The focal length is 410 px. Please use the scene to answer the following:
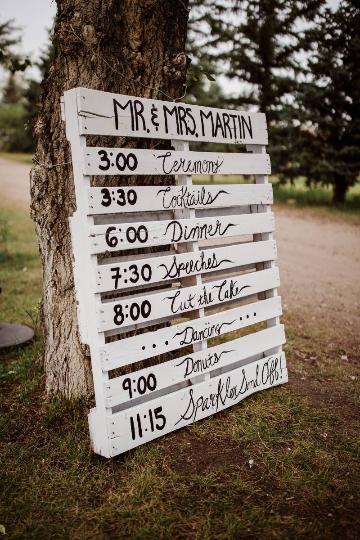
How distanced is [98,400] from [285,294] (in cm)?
429

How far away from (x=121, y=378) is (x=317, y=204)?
1255cm

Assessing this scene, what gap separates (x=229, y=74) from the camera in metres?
15.5

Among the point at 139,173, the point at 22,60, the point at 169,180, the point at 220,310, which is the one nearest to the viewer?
the point at 139,173

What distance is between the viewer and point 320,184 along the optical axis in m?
14.4

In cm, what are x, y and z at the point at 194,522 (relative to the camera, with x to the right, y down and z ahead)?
(8, 130, 211)

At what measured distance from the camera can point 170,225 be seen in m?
2.78

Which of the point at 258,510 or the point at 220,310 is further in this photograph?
the point at 220,310

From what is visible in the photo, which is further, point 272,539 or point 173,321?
point 173,321

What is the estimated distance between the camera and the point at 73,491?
2305 millimetres

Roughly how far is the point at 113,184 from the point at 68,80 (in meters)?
0.77

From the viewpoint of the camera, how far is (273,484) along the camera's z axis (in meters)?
2.38

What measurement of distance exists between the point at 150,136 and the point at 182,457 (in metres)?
2.09

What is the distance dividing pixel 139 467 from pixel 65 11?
301 centimetres

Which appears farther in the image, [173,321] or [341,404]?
[173,321]

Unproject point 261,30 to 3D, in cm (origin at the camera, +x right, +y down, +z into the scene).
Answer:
(281, -828, 1409)

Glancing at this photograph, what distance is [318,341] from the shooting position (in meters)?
4.54

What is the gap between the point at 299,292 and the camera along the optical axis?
6371 mm

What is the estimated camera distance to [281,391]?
340cm

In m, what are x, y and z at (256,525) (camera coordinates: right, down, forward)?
(0.39, 1.31, 2.09)

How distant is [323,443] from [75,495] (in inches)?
63.6

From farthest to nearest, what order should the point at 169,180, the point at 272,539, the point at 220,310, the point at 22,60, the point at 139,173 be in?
the point at 220,310
the point at 22,60
the point at 169,180
the point at 139,173
the point at 272,539

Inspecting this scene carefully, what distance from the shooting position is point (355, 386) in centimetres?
354
